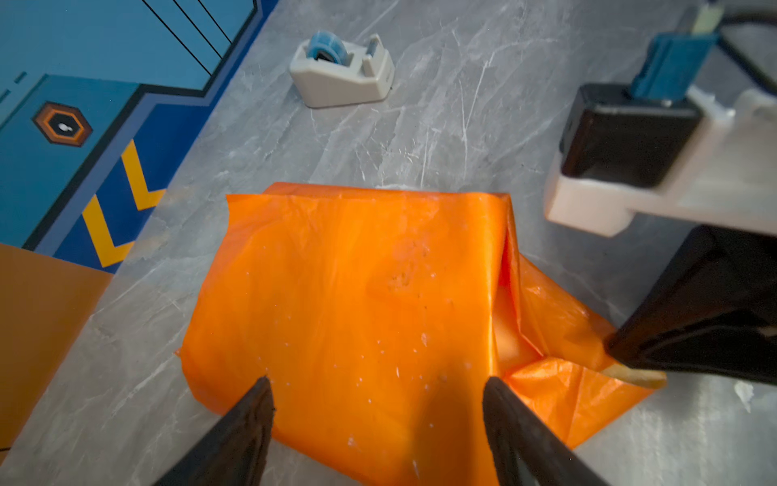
1. If I crop the image to keep only what lies left of the gripper, will the dispenser still be in the crop?
Yes.
2. Would a rule saying the gripper must be to the left of the dispenser, in the camera's view, be satisfied?
No.
